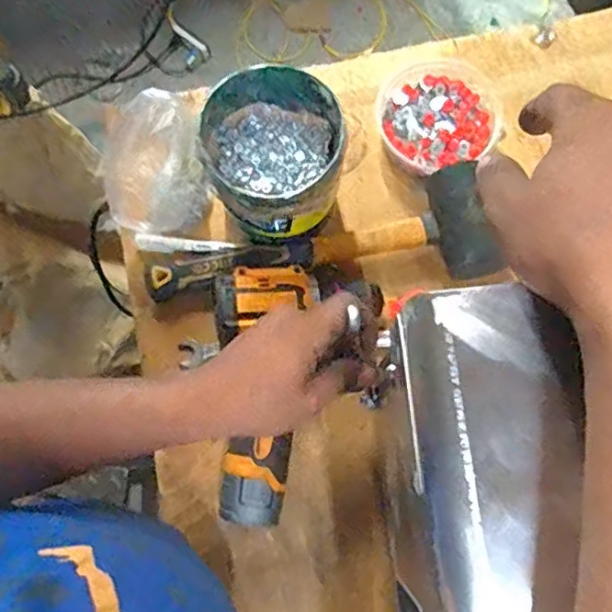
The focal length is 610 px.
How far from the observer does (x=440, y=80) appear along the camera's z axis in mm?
593

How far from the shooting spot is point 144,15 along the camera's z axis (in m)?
1.585

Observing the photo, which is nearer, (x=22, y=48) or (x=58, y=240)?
(x=58, y=240)

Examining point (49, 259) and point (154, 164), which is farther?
point (49, 259)

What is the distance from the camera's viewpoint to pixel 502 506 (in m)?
0.239

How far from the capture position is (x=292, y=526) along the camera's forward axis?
0.523 m

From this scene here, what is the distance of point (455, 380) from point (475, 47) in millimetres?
484

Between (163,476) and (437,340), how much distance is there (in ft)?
1.155

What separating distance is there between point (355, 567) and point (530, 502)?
31.6cm

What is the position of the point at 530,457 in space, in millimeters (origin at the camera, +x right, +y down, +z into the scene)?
(88, 59, 242)

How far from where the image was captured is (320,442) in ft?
1.754

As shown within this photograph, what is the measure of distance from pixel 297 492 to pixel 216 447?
8.0cm

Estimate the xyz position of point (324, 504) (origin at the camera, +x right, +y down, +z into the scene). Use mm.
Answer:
(16, 170, 527)

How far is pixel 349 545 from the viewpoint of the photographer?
51.9cm

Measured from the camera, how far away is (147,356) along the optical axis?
54.9 centimetres

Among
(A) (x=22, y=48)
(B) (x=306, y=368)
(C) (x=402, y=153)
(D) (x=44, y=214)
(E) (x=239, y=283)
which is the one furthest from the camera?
(A) (x=22, y=48)

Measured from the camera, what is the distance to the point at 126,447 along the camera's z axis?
0.375 m

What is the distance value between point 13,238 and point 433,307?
98.3cm

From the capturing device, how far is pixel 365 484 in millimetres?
529

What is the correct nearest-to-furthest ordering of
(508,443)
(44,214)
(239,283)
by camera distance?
(508,443) → (239,283) → (44,214)

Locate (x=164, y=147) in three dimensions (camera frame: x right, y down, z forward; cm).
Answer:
(-12.1, -13.6, 52.5)

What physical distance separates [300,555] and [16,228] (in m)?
0.796

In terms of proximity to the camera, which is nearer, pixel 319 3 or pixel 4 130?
pixel 4 130
